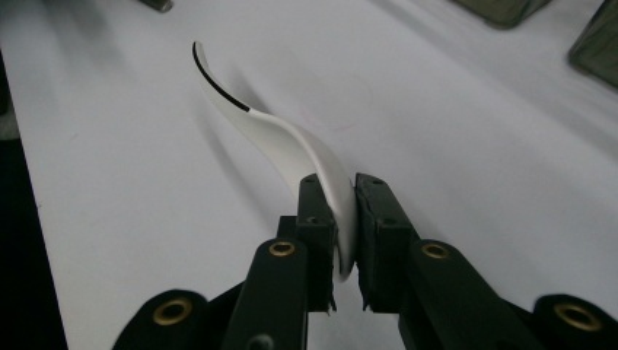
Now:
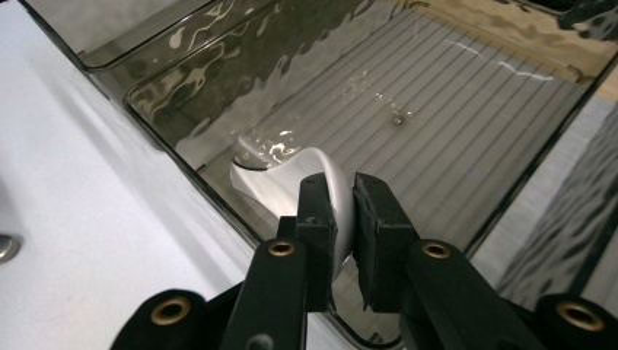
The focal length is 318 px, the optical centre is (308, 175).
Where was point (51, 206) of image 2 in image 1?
out of view
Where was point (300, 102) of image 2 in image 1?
out of view
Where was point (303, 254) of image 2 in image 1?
on the gripper
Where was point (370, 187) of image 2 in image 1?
on the gripper
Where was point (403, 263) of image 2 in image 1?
on the gripper
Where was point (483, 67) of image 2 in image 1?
out of view
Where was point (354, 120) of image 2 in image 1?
out of view
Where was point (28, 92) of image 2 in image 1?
out of view
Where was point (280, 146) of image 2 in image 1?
out of view
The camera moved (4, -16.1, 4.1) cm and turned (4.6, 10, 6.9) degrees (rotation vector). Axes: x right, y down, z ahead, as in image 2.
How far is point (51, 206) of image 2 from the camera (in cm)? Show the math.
Match in image 1: out of view, so can't triangulate
Depth by eye: about 20.9 cm
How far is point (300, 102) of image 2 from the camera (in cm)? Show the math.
Match in image 1: out of view, so can't triangulate
Depth by eye: about 23.6 cm
